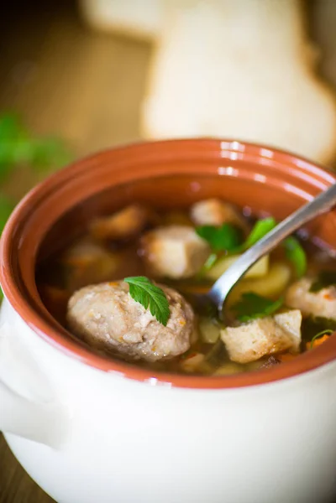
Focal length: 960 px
How long does the diced vegetable at (x=230, y=261) measure from end to end in cm? 2.6 centimeters.
Please estimate the real-world length of the crouton at (x=263, y=337), taking its longest visible dimension. [cm] 2.7 centimeters.
Which of the diced vegetable at (x=230, y=261) and the crouton at (x=263, y=337) is the camera farther from? The diced vegetable.
how long the meatball at (x=129, y=323) is in cm? 4.4 centimeters.
What distance is there between the meatball at (x=129, y=323) and the green herb garnish at (x=149, y=297) in cm? 1.1 centimeters.
